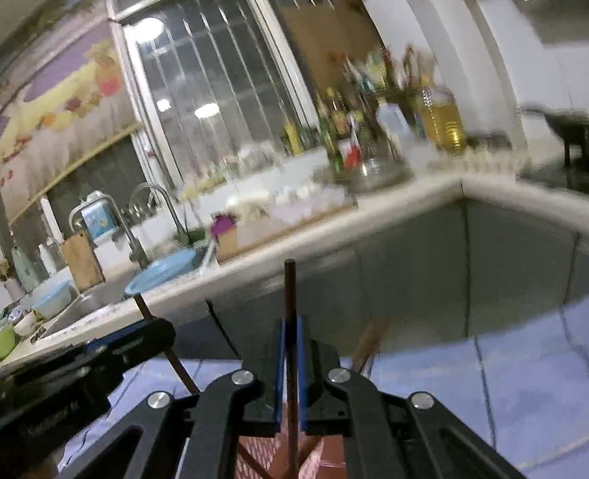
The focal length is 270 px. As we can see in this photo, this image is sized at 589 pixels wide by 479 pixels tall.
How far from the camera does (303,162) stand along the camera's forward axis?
108.1cm

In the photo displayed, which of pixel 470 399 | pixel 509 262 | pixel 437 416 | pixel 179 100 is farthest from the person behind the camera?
pixel 179 100

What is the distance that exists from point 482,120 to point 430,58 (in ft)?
1.070

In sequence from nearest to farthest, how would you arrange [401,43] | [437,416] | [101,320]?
[437,416], [101,320], [401,43]

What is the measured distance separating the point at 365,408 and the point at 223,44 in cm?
154.4

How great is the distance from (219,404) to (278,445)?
0.245 m

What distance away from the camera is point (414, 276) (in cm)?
69.1

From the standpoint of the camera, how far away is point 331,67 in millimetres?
1052

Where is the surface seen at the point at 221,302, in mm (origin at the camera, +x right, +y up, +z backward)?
(-174, -148, -611)

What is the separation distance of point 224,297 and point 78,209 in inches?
27.10

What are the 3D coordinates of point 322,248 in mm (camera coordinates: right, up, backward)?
(65, -20, -616)

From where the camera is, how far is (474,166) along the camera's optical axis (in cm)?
67.7

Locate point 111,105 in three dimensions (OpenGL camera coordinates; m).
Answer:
(-0.841, 0.644, -0.918)

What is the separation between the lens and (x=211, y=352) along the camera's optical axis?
2.093 ft

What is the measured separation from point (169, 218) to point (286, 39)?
97.2cm

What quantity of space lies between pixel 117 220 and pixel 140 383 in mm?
892

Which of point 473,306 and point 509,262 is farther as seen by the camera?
point 473,306

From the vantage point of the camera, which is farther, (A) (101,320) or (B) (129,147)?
(B) (129,147)

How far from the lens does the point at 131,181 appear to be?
1062 millimetres

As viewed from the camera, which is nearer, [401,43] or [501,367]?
[501,367]

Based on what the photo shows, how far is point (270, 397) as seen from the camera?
72 mm

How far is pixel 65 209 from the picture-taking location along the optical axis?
39.54 inches

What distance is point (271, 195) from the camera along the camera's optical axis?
98.6cm
